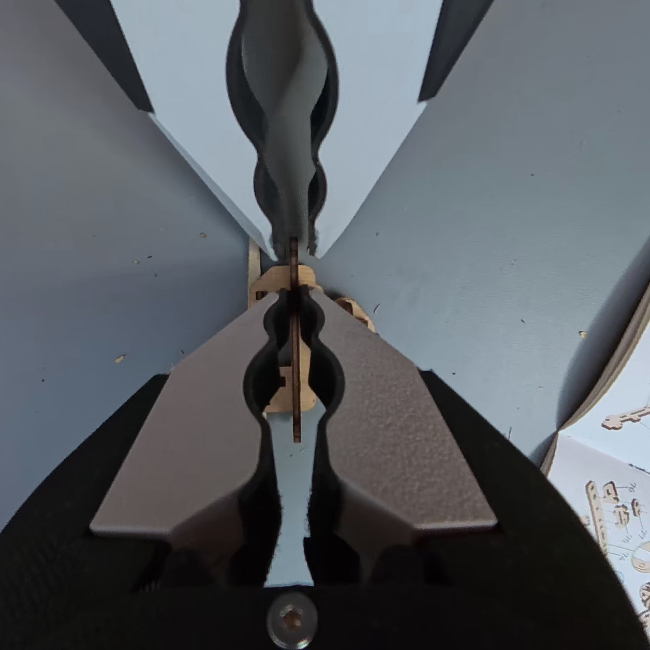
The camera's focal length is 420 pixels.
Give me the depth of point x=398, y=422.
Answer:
I'd estimate 8.4 centimeters.
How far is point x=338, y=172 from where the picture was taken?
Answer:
Maybe 11.0 centimeters.
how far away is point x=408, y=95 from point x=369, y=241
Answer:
approx 7.0 centimeters
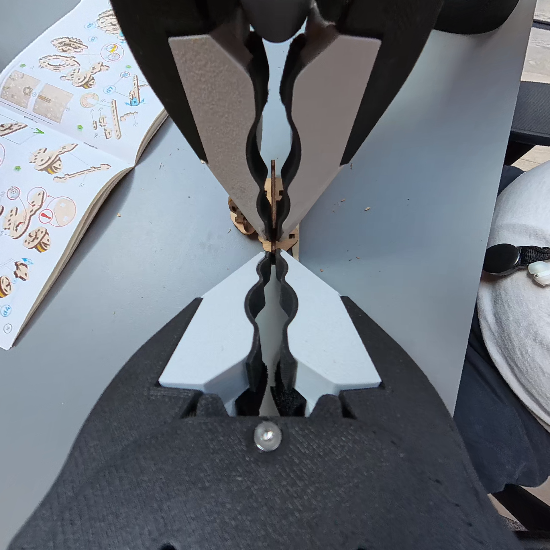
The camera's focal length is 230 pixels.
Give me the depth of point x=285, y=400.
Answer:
I'd estimate 14.4 centimeters.
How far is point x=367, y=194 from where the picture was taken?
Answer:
Maybe 17.4 centimeters.
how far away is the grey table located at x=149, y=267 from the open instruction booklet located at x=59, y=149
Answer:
approx 11.8 centimeters
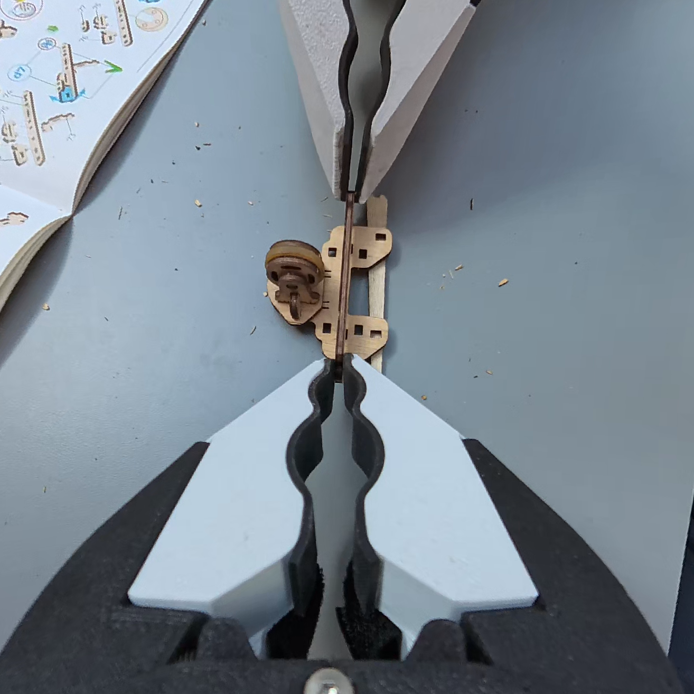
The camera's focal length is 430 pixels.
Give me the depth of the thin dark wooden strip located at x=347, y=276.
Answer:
I'd estimate 16.8 centimeters.
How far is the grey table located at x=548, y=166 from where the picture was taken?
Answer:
Maybe 19.7 centimeters.
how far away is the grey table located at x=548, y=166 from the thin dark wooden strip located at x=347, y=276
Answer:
approx 10.5 centimeters
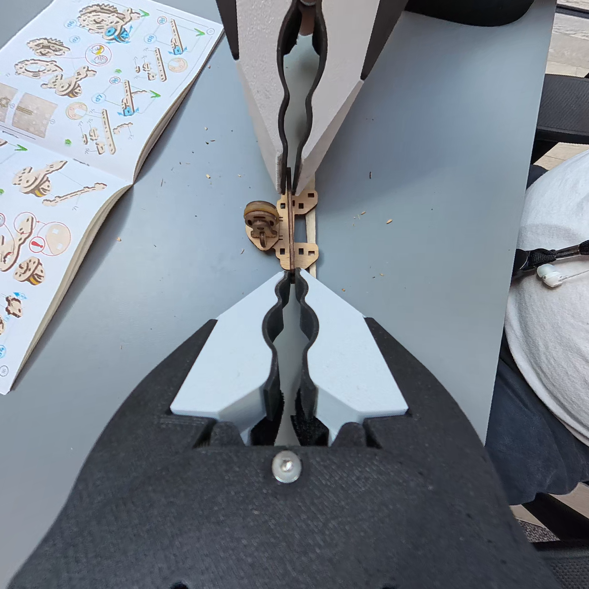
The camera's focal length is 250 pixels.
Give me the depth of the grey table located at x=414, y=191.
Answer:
I'd estimate 17.6 centimeters.
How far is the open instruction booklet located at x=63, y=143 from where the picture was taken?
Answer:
Maybe 17.6 centimeters.
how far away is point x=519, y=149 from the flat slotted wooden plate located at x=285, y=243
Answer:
approx 18.8 centimeters
